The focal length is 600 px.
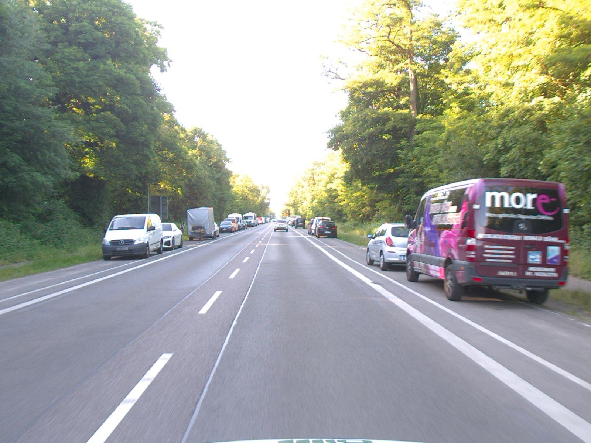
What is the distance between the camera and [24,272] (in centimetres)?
1938

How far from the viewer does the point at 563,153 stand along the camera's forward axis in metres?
19.4

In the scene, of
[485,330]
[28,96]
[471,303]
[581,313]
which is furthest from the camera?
[28,96]

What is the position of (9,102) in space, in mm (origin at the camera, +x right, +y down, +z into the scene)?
(-13538, -5345, 28111)

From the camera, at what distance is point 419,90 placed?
5206 cm

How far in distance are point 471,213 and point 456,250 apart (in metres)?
0.96

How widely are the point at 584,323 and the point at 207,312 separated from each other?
6.09 meters

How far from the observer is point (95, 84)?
39.2 metres

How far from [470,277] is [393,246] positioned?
796 cm

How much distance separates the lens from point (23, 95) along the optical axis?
30.2 metres

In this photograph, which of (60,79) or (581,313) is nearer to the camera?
(581,313)

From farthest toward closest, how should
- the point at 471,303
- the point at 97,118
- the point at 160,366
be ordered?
the point at 97,118 → the point at 471,303 → the point at 160,366

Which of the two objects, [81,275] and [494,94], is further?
[494,94]

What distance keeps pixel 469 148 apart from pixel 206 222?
25.3 m

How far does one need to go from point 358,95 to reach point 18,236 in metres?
27.1

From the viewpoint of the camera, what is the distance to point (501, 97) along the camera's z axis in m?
30.0

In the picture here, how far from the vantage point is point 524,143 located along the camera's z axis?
24060mm

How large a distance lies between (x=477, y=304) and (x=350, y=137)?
120 feet

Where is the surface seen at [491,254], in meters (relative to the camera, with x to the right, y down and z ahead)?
(3.62, 0.59, 11.02)

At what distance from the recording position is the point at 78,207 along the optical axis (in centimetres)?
4426

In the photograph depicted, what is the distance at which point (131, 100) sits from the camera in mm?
41289

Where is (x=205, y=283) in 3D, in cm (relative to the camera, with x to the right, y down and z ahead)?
(-215, 142, 1434)

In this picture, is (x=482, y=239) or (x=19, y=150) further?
(x=19, y=150)
